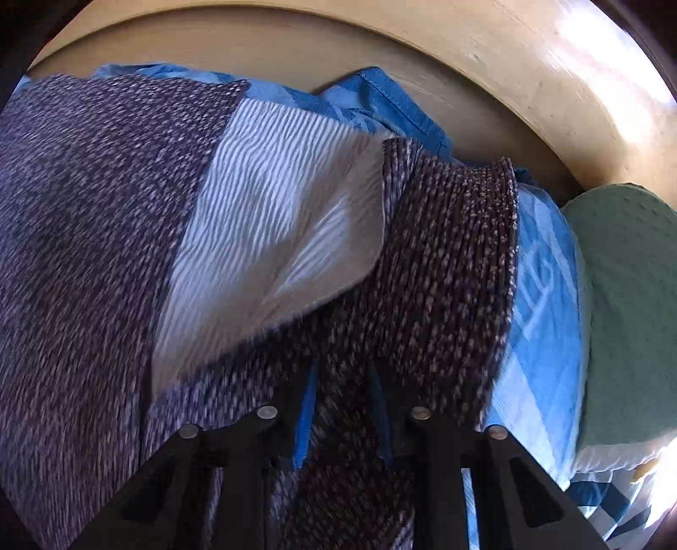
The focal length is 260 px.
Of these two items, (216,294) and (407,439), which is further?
(216,294)

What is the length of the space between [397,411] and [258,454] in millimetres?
48

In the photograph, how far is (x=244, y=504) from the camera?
4.3 cm

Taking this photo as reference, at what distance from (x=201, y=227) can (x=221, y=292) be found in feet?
0.126

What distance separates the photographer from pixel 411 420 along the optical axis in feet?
0.249

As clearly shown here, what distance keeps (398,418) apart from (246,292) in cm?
8.8

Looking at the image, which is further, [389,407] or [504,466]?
[389,407]

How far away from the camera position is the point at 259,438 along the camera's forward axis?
0.070 metres

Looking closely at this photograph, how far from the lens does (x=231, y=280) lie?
0.389ft

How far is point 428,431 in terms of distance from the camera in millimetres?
69

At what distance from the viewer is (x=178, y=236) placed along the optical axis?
115 millimetres

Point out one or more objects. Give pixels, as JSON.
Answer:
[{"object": "dark speckled knit garment", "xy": [85, 237]}, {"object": "blue patterned sheet", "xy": [546, 305]}, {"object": "green textured cushion", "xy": [630, 313]}, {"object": "cream headboard", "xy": [486, 63]}]

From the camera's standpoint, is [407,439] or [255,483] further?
[407,439]

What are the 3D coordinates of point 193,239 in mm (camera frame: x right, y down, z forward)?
(-75, -28, 117)

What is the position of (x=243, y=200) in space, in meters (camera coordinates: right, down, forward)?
(-0.053, -0.052, 0.131)

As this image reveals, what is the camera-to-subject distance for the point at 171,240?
0.376 feet

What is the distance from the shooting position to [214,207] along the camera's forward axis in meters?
0.123
